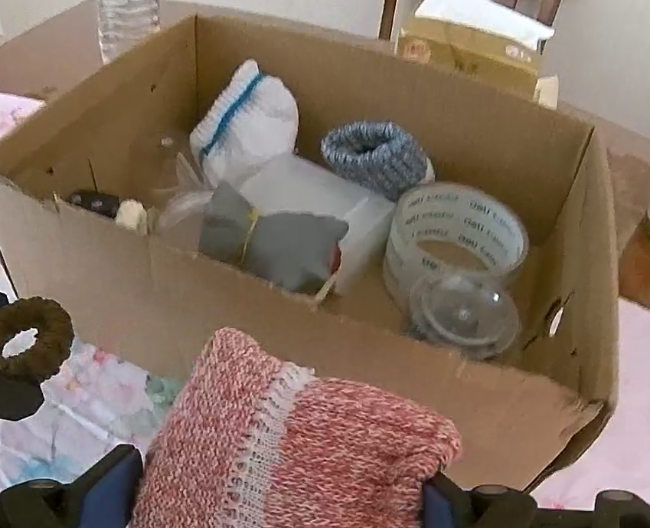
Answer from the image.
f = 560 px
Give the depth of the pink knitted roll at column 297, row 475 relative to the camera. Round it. About 5 inches.
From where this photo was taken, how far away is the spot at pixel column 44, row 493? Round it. About 3 inches.
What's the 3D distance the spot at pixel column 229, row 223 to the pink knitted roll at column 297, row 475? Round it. About 7 inches.
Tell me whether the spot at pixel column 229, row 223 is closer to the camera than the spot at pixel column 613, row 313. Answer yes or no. No.
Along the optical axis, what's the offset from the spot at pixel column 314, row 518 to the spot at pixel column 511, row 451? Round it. About 4 inches.
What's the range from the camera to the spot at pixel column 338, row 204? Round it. About 13 inches.
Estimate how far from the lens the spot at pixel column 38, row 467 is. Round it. About 9 inches.
